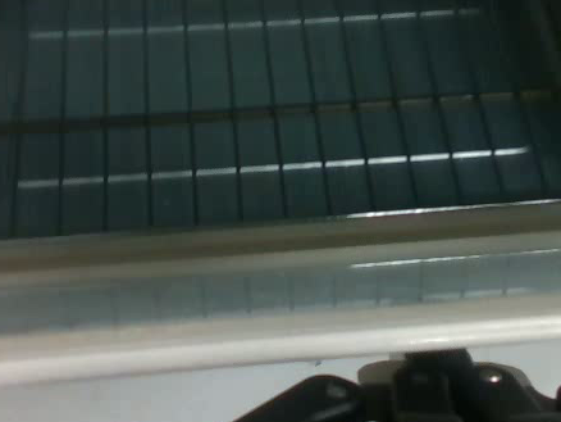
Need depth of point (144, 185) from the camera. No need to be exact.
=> 45 centimetres
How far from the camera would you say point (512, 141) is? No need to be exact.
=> 46 centimetres
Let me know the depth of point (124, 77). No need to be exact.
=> 48 centimetres
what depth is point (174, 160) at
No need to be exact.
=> 46 centimetres
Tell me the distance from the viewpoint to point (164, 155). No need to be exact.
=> 46 centimetres
